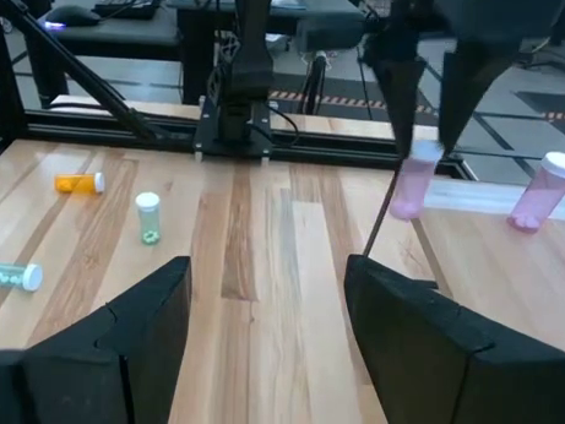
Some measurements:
Along the tool axis, the pink bottle at (561, 170) sits beyond the tool tip by 0.176 m.
Seen from the wrist camera, the pink bottle at (561, 170) is offset from the fingertips by 0.224 m to the right.
